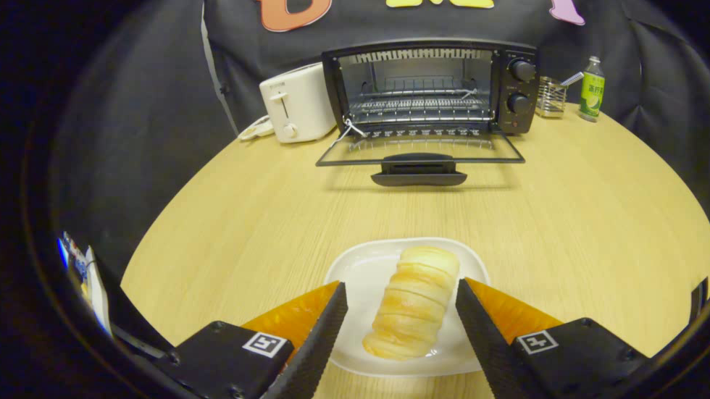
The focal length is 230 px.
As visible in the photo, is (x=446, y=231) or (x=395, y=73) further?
(x=395, y=73)

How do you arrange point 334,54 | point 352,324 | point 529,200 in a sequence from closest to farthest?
point 352,324 → point 529,200 → point 334,54

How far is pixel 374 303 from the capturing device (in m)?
0.17

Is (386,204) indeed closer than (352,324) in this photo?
No

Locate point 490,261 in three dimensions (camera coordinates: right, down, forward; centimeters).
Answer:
(11.7, 6.5, 17.4)

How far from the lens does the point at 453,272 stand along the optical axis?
14.3 cm

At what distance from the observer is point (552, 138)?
1.020 ft

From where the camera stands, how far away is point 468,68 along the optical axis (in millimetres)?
396

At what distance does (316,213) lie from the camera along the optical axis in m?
0.29

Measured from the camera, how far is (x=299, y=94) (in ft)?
1.22

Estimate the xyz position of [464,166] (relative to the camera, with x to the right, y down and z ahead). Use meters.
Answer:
(0.154, -0.055, 0.302)

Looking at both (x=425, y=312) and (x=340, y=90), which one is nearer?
(x=425, y=312)

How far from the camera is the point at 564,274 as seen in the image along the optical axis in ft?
0.43

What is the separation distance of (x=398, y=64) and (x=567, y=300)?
58.7 centimetres

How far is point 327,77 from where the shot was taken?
12.76 inches

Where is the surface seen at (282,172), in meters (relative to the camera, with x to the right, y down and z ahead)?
(-0.130, -0.052, 0.395)

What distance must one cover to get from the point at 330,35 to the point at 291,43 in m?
0.14

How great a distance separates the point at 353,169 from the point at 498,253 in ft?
0.81

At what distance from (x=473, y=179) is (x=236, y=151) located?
1.824ft

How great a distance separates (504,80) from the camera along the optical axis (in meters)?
0.25

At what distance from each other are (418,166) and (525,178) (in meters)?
0.15

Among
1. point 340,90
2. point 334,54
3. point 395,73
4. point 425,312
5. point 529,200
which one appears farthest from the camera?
point 395,73

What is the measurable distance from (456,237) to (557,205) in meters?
0.14
